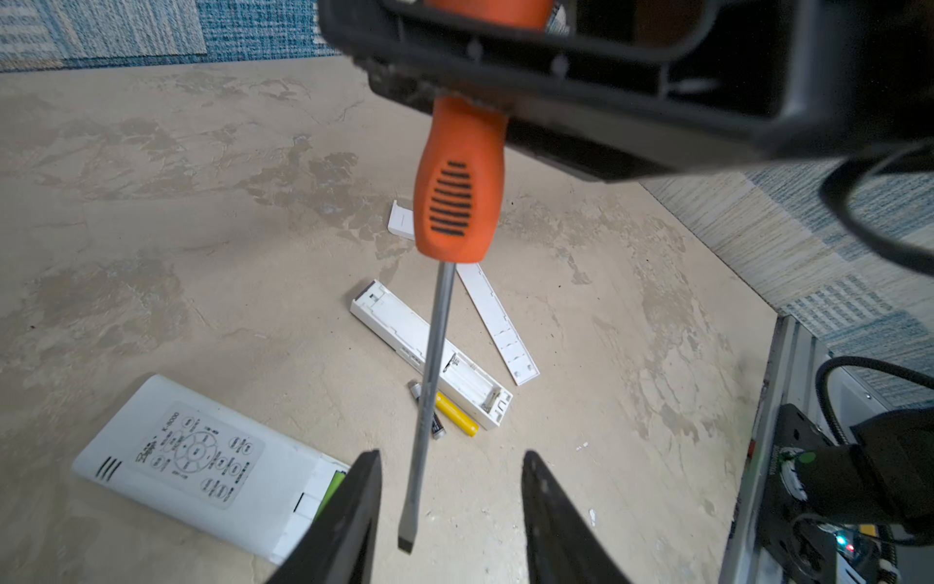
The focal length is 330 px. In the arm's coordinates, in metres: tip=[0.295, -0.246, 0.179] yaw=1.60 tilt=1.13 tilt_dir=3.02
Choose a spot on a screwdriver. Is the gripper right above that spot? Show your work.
Screwdriver: at (458, 179)
Where the gripper would land: (371, 513)
Error right in the picture: about -0.014 m (as if seen from straight overhead; perspective puts the point's pixel right of the landing spot)
Error up in the picture: about 0.049 m
Picture right, in the arm's axes = (cos(yaw), sin(yaw)) = (cos(1.60), sin(1.60)) = (-0.029, 1.000)
Picture up, in the arm's axes = (-sin(yaw), cos(yaw)) = (-1.000, -0.029)
Move = error right * picture right + error up * picture up = -0.014 * (-0.029, 1.000) + 0.049 * (-1.000, -0.029) = (-0.049, -0.015) m
Goal = tip + move = (0.295, -0.246) + (-0.049, -0.015) = (0.246, -0.261) m
Length of the move = sqrt((-0.049)^2 + (-0.015)^2) = 0.051 m
Lined up (within 0.02 m)? 0.051 >= 0.02, so no
